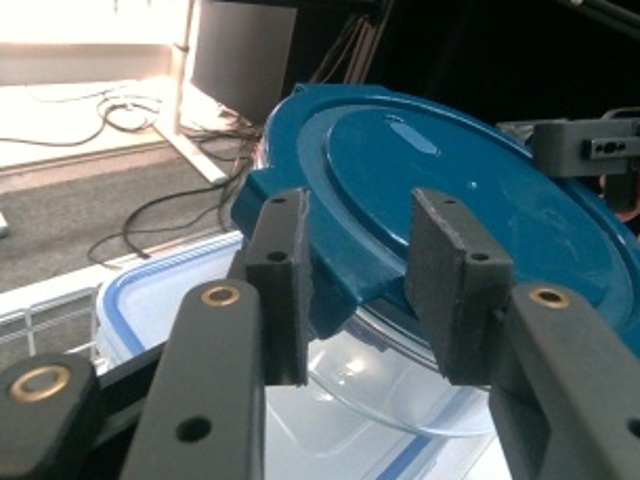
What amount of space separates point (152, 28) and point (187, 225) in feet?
2.710

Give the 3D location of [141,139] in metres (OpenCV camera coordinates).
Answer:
(-0.741, -0.419, 1.907)

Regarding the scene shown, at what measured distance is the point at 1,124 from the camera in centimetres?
166.7

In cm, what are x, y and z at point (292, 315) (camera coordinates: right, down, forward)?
(-0.5, 1.3, 8.1)

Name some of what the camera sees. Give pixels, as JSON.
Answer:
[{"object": "glass bowl", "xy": [399, 386]}]

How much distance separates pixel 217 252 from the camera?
200mm

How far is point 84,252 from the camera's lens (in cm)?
136.5

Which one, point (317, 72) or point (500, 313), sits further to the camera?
point (317, 72)

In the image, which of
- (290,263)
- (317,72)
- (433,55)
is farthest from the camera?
(317,72)

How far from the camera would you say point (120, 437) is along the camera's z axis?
0.208 ft

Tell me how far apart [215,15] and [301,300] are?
2.167 m

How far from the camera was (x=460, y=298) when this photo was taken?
0.081 meters

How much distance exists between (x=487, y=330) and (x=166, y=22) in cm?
204.8

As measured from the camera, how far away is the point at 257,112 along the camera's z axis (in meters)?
1.997

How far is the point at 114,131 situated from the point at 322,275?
6.598 feet

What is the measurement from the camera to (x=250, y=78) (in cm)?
195.0

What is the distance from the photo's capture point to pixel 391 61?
58.82 inches

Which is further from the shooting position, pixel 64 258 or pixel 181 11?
pixel 181 11
